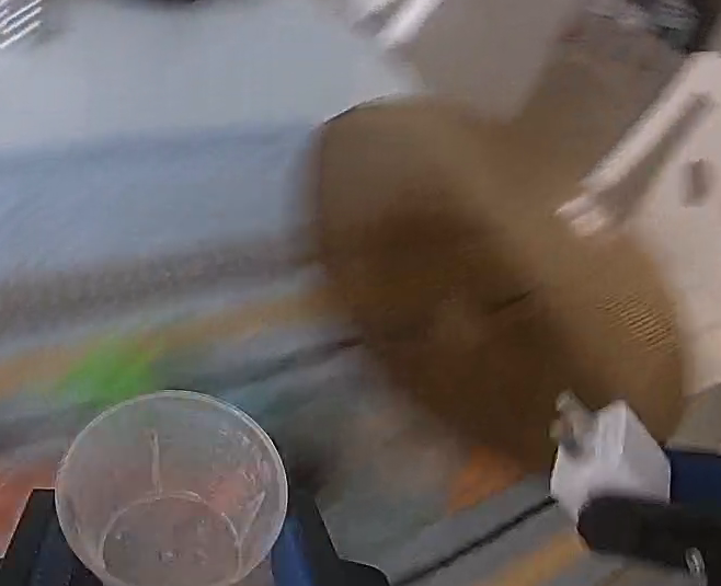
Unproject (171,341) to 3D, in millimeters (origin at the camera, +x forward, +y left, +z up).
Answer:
(333, 96, -25)

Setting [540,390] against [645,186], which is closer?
[540,390]

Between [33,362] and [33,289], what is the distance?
0.045 metres

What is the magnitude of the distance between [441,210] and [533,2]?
52.01 inches

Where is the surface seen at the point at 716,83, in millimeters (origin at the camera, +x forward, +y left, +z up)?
(677, -427, 237)

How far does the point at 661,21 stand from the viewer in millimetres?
3462

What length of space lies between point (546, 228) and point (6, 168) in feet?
1.192

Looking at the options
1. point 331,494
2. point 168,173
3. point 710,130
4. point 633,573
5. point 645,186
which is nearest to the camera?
point 331,494

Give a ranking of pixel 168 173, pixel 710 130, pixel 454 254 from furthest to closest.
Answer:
pixel 710 130
pixel 454 254
pixel 168 173

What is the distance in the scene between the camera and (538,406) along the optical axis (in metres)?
0.407

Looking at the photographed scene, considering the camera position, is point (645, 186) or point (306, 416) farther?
point (645, 186)

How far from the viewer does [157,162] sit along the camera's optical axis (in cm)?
41.4

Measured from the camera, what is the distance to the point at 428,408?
373 millimetres

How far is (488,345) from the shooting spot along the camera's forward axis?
0.423 meters

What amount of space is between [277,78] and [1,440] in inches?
14.99

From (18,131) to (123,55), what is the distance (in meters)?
0.132

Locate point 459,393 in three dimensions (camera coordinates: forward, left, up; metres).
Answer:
(0.388, -0.059, -0.057)

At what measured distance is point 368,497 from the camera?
0.323 meters

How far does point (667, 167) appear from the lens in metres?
0.732

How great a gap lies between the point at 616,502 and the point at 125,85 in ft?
1.407

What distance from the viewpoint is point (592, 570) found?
0.349m

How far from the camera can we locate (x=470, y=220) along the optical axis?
481mm
